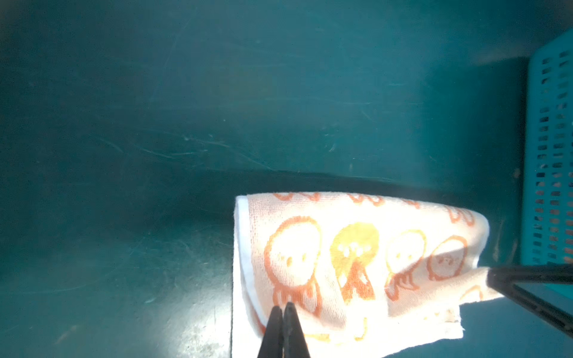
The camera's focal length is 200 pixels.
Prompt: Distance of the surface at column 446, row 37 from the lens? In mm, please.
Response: 202 mm

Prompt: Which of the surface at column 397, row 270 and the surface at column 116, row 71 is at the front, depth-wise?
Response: the surface at column 116, row 71

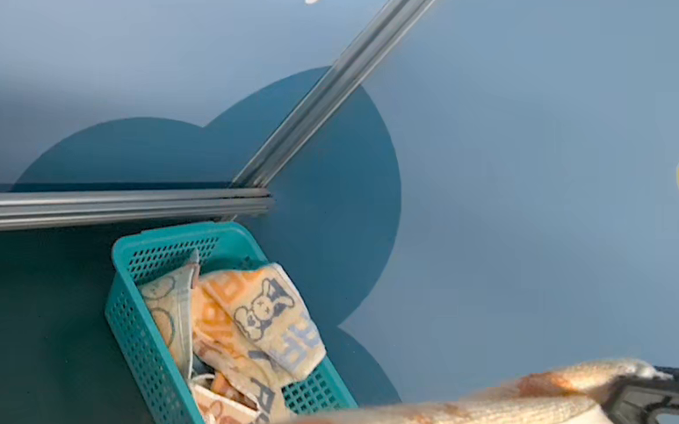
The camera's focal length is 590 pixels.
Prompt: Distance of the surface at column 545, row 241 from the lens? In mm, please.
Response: 750 mm

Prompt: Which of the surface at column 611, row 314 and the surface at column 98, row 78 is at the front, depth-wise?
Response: the surface at column 98, row 78

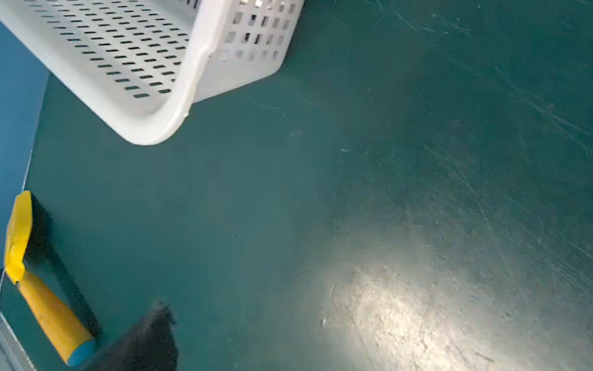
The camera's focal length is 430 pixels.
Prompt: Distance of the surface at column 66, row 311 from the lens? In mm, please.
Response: 492 mm

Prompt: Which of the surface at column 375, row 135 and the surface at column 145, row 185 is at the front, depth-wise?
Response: the surface at column 375, row 135

